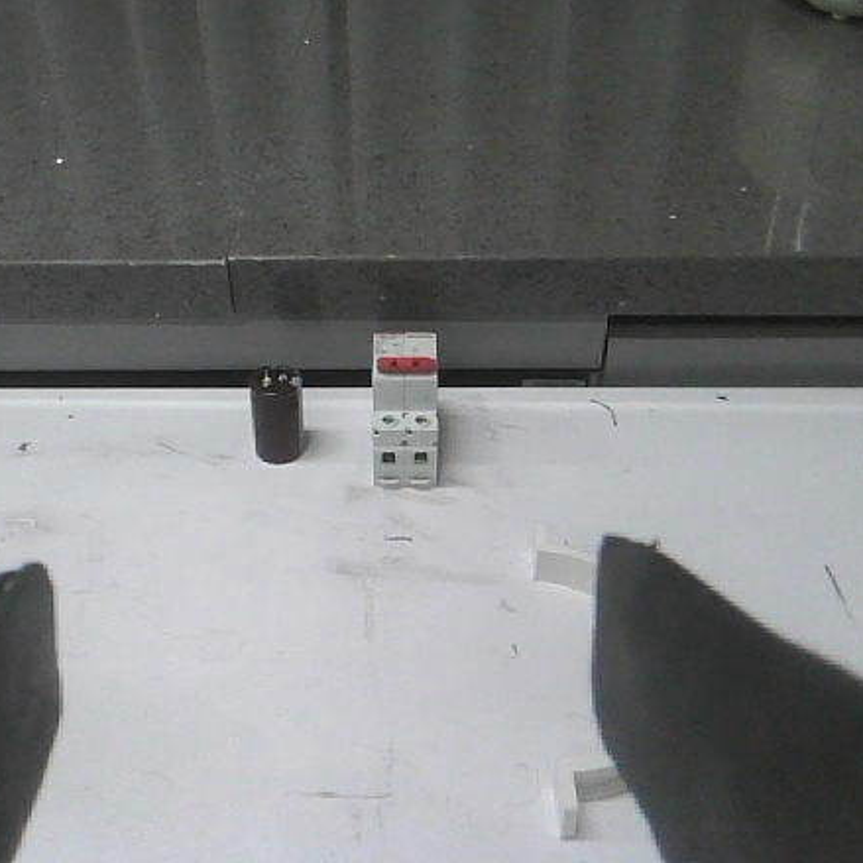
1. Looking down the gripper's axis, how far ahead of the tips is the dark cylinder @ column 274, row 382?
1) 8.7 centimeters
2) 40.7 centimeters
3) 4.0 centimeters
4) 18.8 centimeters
2
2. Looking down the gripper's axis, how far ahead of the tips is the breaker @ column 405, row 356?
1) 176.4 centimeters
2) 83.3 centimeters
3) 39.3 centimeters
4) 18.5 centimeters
3
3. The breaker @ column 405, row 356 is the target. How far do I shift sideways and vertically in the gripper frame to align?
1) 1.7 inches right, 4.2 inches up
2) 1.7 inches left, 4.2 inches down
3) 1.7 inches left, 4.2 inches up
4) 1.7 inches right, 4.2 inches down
4
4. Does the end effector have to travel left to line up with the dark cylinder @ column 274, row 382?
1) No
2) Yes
2
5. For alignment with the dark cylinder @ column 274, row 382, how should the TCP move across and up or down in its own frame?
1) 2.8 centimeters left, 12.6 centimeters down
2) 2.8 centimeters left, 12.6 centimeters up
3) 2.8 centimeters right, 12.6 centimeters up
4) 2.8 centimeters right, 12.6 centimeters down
1
